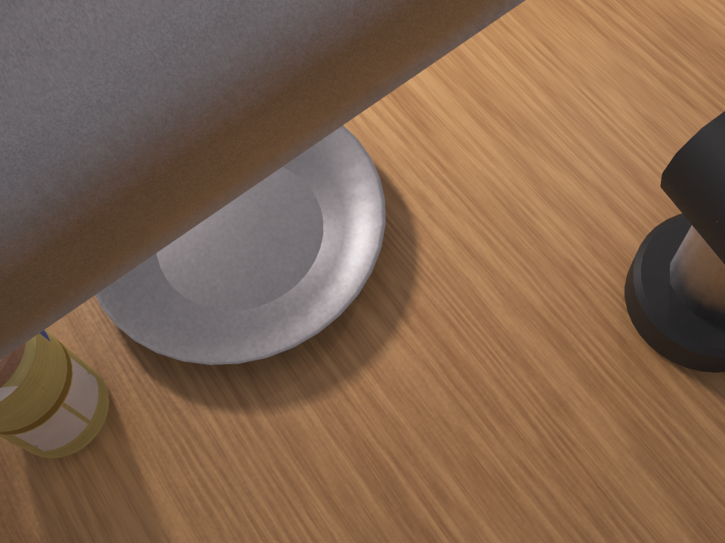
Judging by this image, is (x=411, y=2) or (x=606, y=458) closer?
(x=411, y=2)

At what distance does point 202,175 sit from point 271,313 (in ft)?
1.424

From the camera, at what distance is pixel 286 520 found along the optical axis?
0.509 meters

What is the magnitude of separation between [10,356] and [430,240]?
282mm

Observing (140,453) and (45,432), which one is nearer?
(45,432)

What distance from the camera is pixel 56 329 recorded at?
57.7 centimetres

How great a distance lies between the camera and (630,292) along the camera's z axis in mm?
532

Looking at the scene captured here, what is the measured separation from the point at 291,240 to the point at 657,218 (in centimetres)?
25.3

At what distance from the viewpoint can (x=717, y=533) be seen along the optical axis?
484 millimetres

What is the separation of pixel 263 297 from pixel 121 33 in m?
0.460

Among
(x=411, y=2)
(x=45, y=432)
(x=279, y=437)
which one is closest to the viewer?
(x=411, y=2)

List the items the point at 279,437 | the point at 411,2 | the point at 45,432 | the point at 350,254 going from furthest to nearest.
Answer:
the point at 350,254, the point at 279,437, the point at 45,432, the point at 411,2

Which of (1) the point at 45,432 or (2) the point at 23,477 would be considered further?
(2) the point at 23,477

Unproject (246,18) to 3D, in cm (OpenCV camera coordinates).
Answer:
(-1.6, -3.5, 11.6)

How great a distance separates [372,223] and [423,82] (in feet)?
0.454

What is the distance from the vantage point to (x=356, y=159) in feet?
1.938

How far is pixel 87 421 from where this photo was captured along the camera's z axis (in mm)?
518

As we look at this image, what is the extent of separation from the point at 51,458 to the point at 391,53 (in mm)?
485

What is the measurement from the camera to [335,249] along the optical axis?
1.887ft

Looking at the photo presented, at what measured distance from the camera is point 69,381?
1.597ft

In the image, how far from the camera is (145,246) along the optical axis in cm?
14.0

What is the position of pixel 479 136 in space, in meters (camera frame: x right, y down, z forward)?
(0.086, -0.100, 0.614)

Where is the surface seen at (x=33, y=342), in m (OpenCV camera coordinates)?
(-0.176, 0.038, 0.447)
